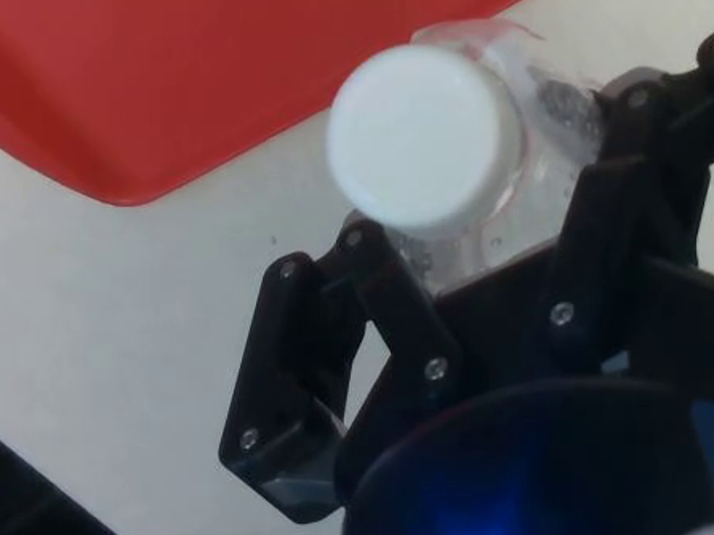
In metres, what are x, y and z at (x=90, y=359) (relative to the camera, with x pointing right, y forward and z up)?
(-0.186, 0.685, -0.064)

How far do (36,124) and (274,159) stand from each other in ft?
0.441

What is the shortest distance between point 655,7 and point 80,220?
0.360 metres

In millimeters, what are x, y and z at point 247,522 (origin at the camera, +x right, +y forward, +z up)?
(-88, 791, -206)

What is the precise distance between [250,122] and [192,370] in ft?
0.687

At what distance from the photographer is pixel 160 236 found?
616mm

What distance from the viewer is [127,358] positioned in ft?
2.239

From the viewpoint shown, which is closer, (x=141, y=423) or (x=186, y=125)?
(x=186, y=125)

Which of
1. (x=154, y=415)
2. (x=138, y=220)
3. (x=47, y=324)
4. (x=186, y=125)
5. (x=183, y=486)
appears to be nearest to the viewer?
(x=186, y=125)

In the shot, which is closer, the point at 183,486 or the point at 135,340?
the point at 135,340

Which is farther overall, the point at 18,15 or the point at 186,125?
the point at 186,125

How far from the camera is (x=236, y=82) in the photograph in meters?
0.545

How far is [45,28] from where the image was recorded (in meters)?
0.531

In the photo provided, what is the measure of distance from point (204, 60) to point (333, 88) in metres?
0.073

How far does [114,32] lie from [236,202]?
124 mm

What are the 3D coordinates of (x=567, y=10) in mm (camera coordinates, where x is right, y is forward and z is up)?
(111, 513, 136)

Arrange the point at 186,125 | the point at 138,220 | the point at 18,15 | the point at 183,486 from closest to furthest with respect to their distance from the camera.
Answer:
the point at 18,15 < the point at 186,125 < the point at 138,220 < the point at 183,486

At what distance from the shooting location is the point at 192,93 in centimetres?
55.0

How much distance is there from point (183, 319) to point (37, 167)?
0.494 feet

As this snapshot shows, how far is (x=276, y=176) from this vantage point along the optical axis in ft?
1.921

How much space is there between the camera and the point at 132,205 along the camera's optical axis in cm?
58.4

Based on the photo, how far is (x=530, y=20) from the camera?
51.7cm

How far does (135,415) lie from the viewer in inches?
28.28
